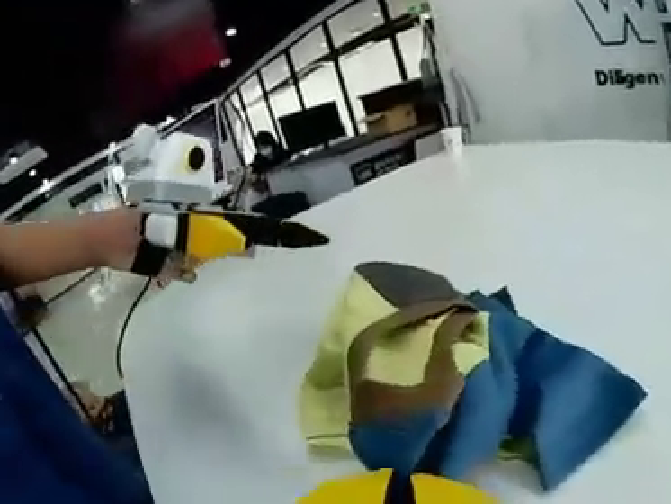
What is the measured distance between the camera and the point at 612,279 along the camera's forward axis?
29.0cm

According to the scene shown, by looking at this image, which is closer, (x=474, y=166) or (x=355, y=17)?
(x=474, y=166)

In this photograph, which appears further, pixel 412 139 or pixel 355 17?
pixel 355 17

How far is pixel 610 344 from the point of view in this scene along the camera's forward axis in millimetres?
220

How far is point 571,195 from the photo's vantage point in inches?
20.76

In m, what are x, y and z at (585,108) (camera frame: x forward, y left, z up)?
(2.160, -1.716, 1.096)

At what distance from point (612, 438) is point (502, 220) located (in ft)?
1.305

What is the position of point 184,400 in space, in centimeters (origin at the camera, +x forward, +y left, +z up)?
(35.3, 16.2, -14.7)

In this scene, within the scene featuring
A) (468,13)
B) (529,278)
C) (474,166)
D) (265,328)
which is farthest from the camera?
(468,13)

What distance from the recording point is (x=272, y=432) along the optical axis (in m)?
0.267

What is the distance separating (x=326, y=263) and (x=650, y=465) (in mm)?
492

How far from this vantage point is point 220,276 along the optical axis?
0.733m

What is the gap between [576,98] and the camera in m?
2.179

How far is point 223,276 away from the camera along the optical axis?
0.723 m

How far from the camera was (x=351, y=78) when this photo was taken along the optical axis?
450.8 cm

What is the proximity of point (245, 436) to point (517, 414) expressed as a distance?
8.13 inches

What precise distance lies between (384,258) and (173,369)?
315 millimetres
